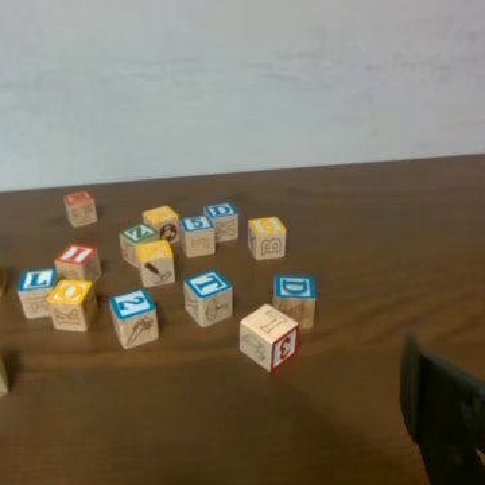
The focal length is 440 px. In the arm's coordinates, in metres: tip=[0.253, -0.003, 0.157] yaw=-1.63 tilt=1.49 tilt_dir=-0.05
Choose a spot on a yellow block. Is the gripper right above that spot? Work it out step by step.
Yellow block: at (70, 291)
Spot straight below the gripper: below the image
Gap right in the image ≈ -0.099 m
Gap up in the image ≈ 0.222 m
Image right, in the arm's axes = (cos(yaw), sin(yaw)) = (cos(-1.63), sin(-1.63)) = (-0.059, -0.998)
Image up, in the arm's axes = (-sin(yaw), cos(yaw)) = (0.998, -0.059)
Move = gap right × image right + gap up × image up = -0.099 × (-0.059, -0.998) + 0.222 × (0.998, -0.059) = (0.227, 0.086) m
New position = tip + move = (0.253, -0.003) + (0.227, 0.086) = (0.480, 0.083) m
Distance to move = √(0.227² + 0.086²) = 0.243 m
Lined up (within 0.02 m)? 0.243 ≥ 0.02, so no
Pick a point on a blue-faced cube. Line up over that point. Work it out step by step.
Blue-faced cube: at (208, 294)
Spot straight below the gripper: below the image
Gap right in the image ≈ 0.010 m
Gap up in the image ≈ 0.213 m
Image right, in the arm's axes = (cos(yaw), sin(yaw)) = (cos(-1.63), sin(-1.63)) = (-0.059, -0.998)
Image up, in the arm's axes = (-sin(yaw), cos(yaw)) = (0.998, -0.059)
Move = gap right × image right + gap up × image up = 0.010 × (-0.059, -0.998) + 0.213 × (0.998, -0.059) = (0.212, -0.023) m
New position = tip + move = (0.253, -0.003) + (0.212, -0.023) = (0.465, -0.026) m
Distance to move = √(0.212² + (-0.023)²) = 0.213 m
Lined up before moving (within 0.02 m)? 0.213 ≥ 0.02, so no
